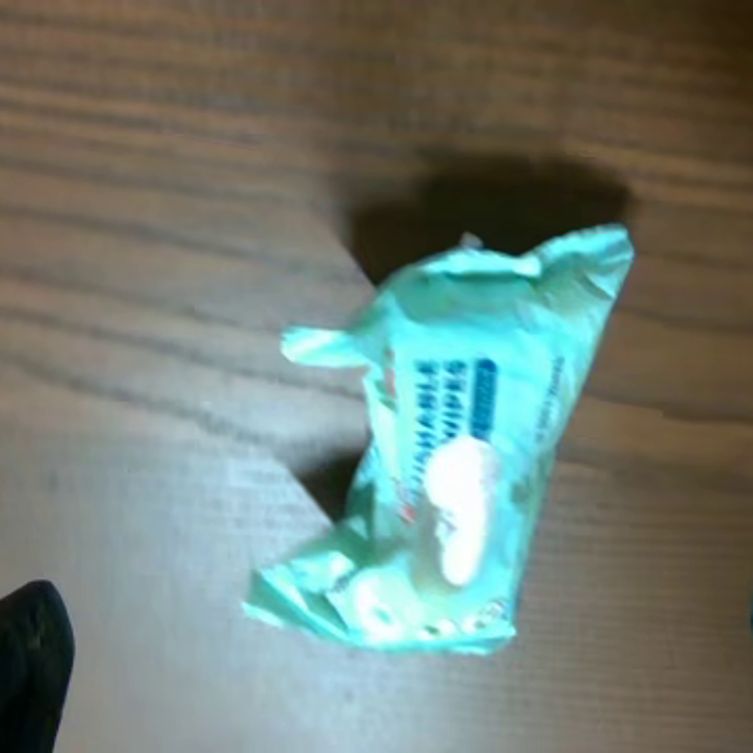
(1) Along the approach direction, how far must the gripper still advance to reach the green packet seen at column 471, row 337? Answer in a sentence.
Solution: The remaining forward travel before the fingers are even with the green packet seen at column 471, row 337 is 5.6 centimeters.
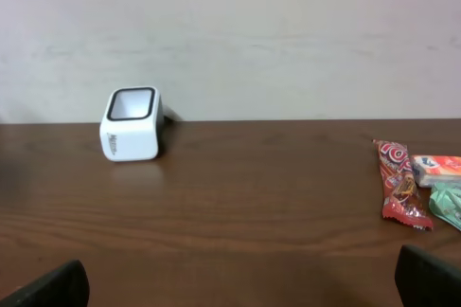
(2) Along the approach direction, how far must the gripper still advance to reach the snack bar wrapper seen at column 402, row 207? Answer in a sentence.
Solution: The remaining forward travel before the fingers are even with the snack bar wrapper seen at column 402, row 207 is 21.9 centimeters.
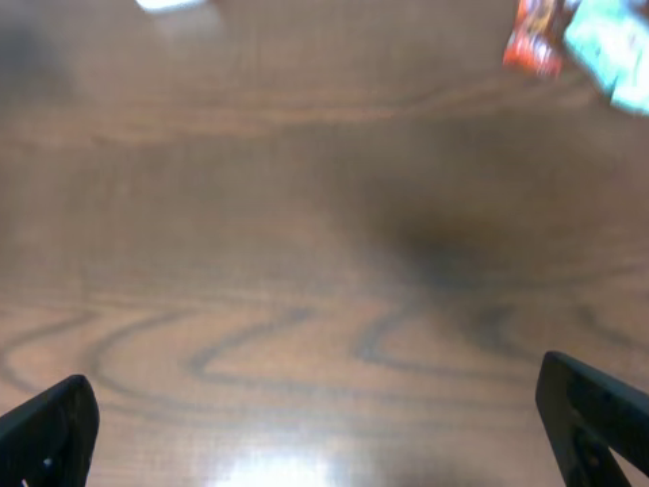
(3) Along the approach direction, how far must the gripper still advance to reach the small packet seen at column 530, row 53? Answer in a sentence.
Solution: The remaining forward travel before the fingers are even with the small packet seen at column 530, row 53 is 36.1 centimeters.
